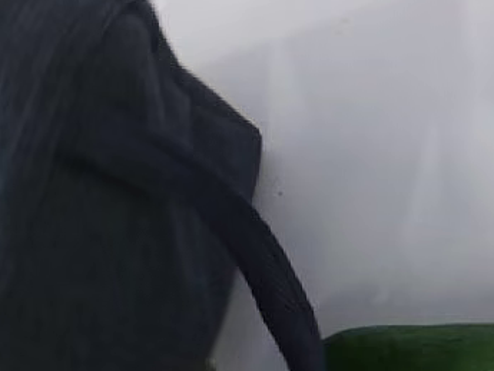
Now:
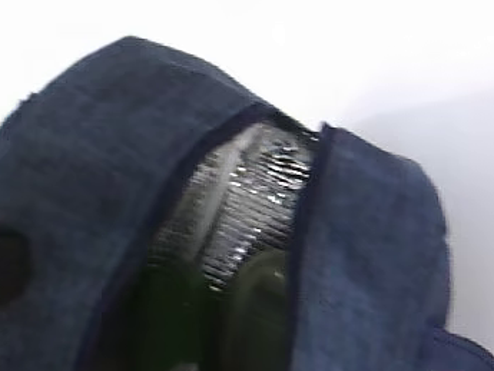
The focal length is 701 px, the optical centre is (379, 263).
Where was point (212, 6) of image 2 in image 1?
out of view
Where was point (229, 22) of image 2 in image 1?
out of view
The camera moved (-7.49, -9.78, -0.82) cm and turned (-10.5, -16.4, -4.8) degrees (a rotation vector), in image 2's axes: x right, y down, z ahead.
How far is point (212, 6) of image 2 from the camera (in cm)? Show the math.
Same point in image 1: out of view, so can't triangulate
Depth ≈ 57.8 cm
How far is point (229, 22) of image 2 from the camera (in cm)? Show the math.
Same point in image 1: out of view, so can't triangulate
Depth ≈ 56.3 cm
